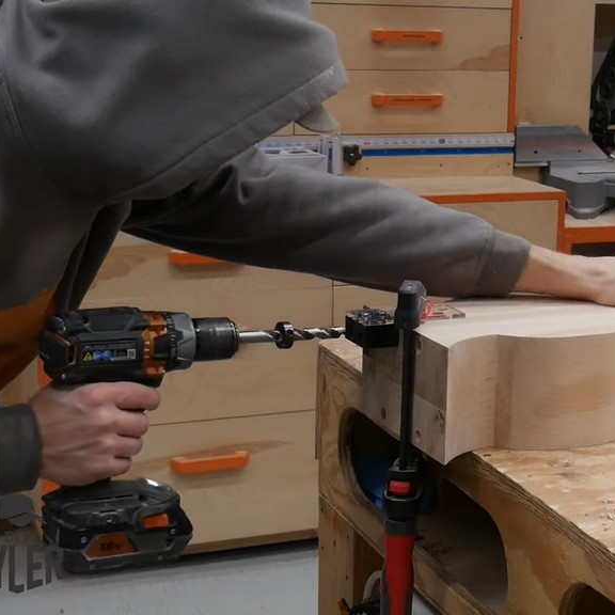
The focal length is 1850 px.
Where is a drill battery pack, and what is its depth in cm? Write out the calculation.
Pixel: (115, 524)
Opposite edges: (43, 526), (190, 523)
Size in pixels = √((190 − 43)² + (526 − 523)²) = 147 px
Physical size ≈ 12.3 cm
Depth = focal length × physical size / size in pixels = 1850 × 12.3 / 147 = 154.8 cm
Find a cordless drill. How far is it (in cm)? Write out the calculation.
Pixel: (138, 360)
Opposite edges: (76, 570), (180, 314)
Size in pixels = √((180 − 76)² + (570 − 314)²) = 276 px
Physical size ≈ 22.9 cm
Depth = focal length × physical size / size in pixels = 1850 × 22.9 / 276 = 153.5 cm
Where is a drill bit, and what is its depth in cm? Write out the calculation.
Pixel: (288, 335)
Opposite edges: (237, 337), (343, 332)
Size in pixels = √((343 − 237)² + (337 − 332)²) = 106 px
Physical size ≈ 9.2 cm
Depth = focal length × physical size / size in pixels = 1850 × 9.2 / 106 = 160.6 cm
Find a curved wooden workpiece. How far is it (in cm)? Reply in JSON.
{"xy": [577, 374], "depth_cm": 156.6}
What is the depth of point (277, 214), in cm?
165.9
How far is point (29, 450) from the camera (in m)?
1.46
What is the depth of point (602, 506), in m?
1.45
